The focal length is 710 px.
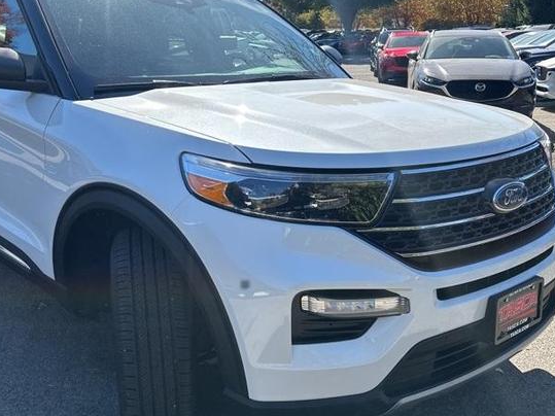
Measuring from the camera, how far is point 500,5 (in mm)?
48244

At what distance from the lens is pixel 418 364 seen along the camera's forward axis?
91.2 inches

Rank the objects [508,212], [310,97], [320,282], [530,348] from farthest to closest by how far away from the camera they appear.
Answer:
[530,348] → [310,97] → [508,212] → [320,282]

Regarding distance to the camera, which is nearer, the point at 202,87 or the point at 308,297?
the point at 308,297

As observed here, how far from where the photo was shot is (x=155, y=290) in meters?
2.35

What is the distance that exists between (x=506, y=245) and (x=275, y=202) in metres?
0.91

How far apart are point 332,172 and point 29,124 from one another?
1.47 meters

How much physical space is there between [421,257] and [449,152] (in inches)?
14.5

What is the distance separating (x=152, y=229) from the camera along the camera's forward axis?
7.57 ft

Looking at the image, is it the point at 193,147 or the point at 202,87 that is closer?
the point at 193,147

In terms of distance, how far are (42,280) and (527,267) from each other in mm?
1974

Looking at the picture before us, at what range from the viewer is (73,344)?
3.62 metres

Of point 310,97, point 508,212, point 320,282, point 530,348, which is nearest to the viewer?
point 320,282

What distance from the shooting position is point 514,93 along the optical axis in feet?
31.4

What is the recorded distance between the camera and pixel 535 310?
8.88ft

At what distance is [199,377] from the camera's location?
2.51 metres

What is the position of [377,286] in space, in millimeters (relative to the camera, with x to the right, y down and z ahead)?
(302, 239, 2171)

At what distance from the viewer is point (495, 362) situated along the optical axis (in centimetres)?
260

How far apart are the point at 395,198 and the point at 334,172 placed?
0.22m

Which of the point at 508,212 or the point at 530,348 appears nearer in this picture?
the point at 508,212

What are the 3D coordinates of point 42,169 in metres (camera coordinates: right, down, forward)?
(-0.97, -0.16, 2.88)

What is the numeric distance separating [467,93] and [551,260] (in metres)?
7.24

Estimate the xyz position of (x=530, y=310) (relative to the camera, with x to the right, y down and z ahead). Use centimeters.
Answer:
(93, 38, 267)
